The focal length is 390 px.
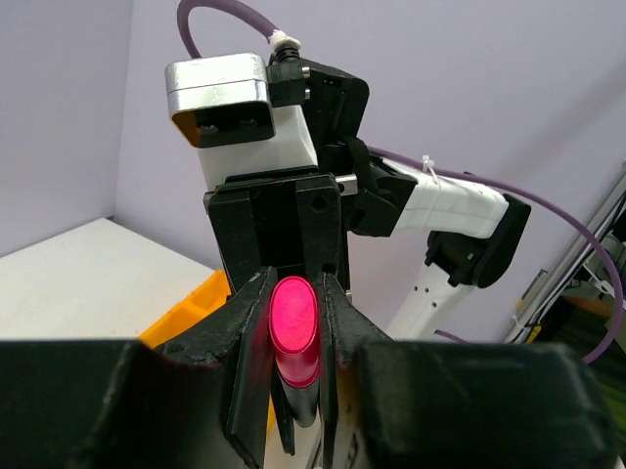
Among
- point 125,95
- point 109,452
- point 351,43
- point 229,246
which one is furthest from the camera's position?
point 125,95

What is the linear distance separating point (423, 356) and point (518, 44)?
2.431 ft

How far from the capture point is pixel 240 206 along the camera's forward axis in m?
0.169

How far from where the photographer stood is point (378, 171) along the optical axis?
0.292m

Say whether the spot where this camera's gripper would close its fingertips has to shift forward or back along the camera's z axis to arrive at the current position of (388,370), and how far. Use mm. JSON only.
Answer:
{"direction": "back", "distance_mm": 116}

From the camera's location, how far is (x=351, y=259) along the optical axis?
87.4 cm

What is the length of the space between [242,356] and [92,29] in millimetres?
877

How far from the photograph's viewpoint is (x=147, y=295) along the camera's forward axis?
0.723 m

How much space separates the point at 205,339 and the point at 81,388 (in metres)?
0.050

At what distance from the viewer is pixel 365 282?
0.888 meters

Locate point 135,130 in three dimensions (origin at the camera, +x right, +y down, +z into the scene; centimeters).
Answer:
(-42.3, -25.7, 90.9)

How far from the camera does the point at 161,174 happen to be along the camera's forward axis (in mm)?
936

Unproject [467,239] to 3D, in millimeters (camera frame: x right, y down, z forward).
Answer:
(187, 2, 466)

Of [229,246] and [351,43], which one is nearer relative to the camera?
[229,246]

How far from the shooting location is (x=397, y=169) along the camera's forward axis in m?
0.315

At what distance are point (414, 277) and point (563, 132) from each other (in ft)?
1.278

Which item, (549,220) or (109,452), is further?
(549,220)

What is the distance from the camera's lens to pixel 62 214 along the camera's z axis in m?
0.848

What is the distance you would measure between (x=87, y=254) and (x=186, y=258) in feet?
0.633

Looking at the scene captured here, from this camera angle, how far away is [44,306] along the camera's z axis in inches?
24.67

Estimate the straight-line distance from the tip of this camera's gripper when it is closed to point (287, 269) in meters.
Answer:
0.043

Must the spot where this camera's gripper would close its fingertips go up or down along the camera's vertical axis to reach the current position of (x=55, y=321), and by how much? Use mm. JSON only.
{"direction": "down", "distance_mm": 118}

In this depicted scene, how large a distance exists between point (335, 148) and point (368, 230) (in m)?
0.075

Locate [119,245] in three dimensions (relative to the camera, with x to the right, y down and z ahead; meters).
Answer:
(-0.413, 0.016, 0.818)

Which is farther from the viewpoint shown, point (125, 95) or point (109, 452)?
point (125, 95)

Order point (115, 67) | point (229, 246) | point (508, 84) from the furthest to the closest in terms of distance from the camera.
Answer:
point (115, 67), point (508, 84), point (229, 246)

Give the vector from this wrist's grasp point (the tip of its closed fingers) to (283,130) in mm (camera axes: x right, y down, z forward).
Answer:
(-8, -68, 33)
